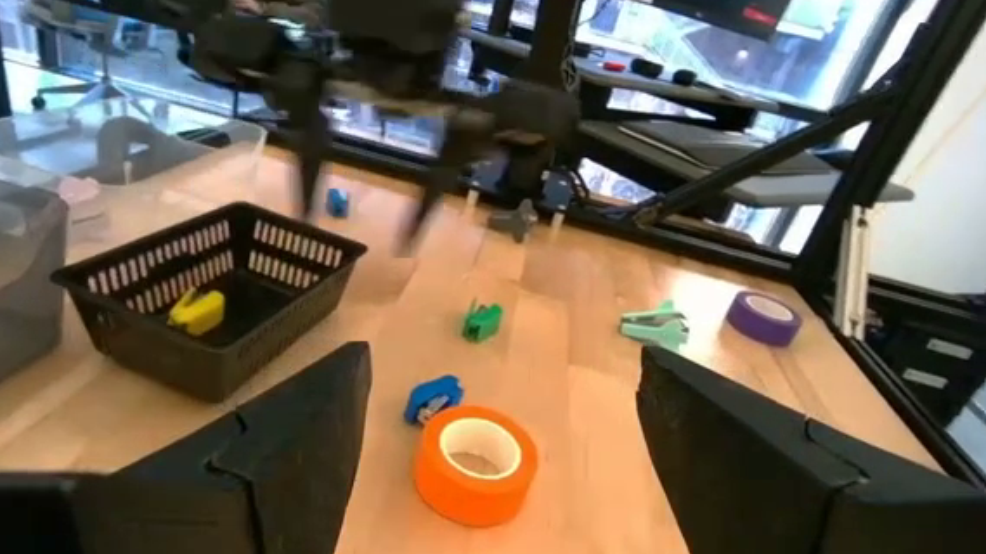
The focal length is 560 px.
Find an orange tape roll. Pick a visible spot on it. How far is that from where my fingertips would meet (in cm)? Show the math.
Where the fingertips would meet: at (501, 368), depth ≈ 11.0 cm
Orange tape roll: at (475, 456), depth ≈ 31.8 cm
Ahead = object depth - fingertip depth = 31.8 - 11.0 = 20.8 cm
Right of the fingertips ≈ 0.5 cm
Down from the fingertips ≈ 8.6 cm
Distance = sqrt(ahead^2 + right^2 + down^2) = sqrt(20.8^2 + 0.5^2 + 8.6^2) = 22.5 cm
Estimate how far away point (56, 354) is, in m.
0.321
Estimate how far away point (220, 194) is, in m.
0.549
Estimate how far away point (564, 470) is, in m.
0.327
